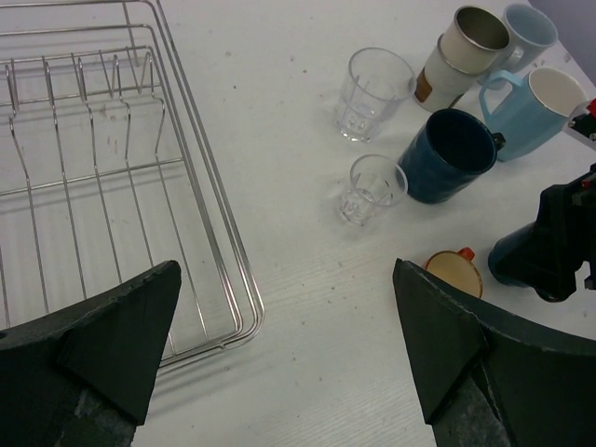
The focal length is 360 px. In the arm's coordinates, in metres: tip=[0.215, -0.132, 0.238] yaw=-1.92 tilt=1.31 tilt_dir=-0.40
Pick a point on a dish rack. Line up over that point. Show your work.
Dish rack: pixel (110, 181)
Where the gripper would land: (247, 356)
Gap right in the picture ≈ -0.159 m
Gap up in the picture ≈ 0.175 m
Picture right, in the arm's axes = (cos(yaw), sin(yaw)) = (cos(-1.92), sin(-1.92)) = (-0.342, -0.940)
Picture up, in the arm's axes = (-sin(yaw), cos(yaw)) = (0.940, -0.342)
Move = gap right × picture right + gap up × picture up = -0.159 × (-0.342, -0.940) + 0.175 × (0.940, -0.342) = (0.219, 0.090) m
New position = tip + move = (0.215, -0.132) + (0.219, 0.090) = (0.434, -0.042) m
Length of the move = √(0.219² + 0.090²) = 0.237 m
Lined up already (within 0.02 m)? 0.237 ≥ 0.02, so no
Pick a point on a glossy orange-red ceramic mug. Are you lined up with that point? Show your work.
Glossy orange-red ceramic mug: pixel (450, 265)
Where the gripper would land: (247, 356)
Gap right in the picture ≈ 0.199 m
Gap up in the picture ≈ 0.086 m
Picture right, in the arm's axes = (cos(yaw), sin(yaw)) = (cos(-1.92), sin(-1.92)) = (-0.342, -0.940)
Picture up, in the arm's axes = (-sin(yaw), cos(yaw)) = (0.940, -0.342)
Move = gap right × picture right + gap up × picture up = 0.199 × (-0.342, -0.940) + 0.086 × (0.940, -0.342) = (0.013, -0.216) m
New position = tip + move = (0.215, -0.132) + (0.013, -0.216) = (0.228, -0.348) m
Length of the move = √(0.013² + (-0.216)²) = 0.216 m
Lined up (within 0.02 m)? 0.216 ≥ 0.02, so no
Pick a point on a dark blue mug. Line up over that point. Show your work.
Dark blue mug: pixel (453, 148)
Where the gripper would land: (247, 356)
Gap right in the picture ≈ 0.239 m
Gap up in the picture ≈ 0.248 m
Picture right, in the arm's axes = (cos(yaw), sin(yaw)) = (cos(-1.92), sin(-1.92)) = (-0.342, -0.940)
Picture up, in the arm's axes = (-sin(yaw), cos(yaw)) = (0.940, -0.342)
Move = gap right × picture right + gap up × picture up = 0.239 × (-0.342, -0.940) + 0.248 × (0.940, -0.342) = (0.151, -0.309) m
New position = tip + move = (0.215, -0.132) + (0.151, -0.309) = (0.366, -0.441) m
Length of the move = √(0.151² + (-0.309)²) = 0.344 m
Lined up already (within 0.02 m)? 0.344 ≥ 0.02, so no
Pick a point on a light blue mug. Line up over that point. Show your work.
Light blue mug: pixel (533, 114)
Where the gripper would land: (247, 356)
Gap right in the picture ≈ 0.319 m
Gap up in the picture ≈ 0.270 m
Picture right, in the arm's axes = (cos(yaw), sin(yaw)) = (cos(-1.92), sin(-1.92)) = (-0.342, -0.940)
Picture up, in the arm's axes = (-sin(yaw), cos(yaw)) = (0.940, -0.342)
Move = gap right × picture right + gap up × picture up = 0.319 × (-0.342, -0.940) + 0.270 × (0.940, -0.342) = (0.145, -0.392) m
New position = tip + move = (0.215, -0.132) + (0.145, -0.392) = (0.360, -0.524) m
Length of the move = √(0.145² + (-0.392)²) = 0.418 m
Lined up already (within 0.02 m)? 0.418 ≥ 0.02, so no
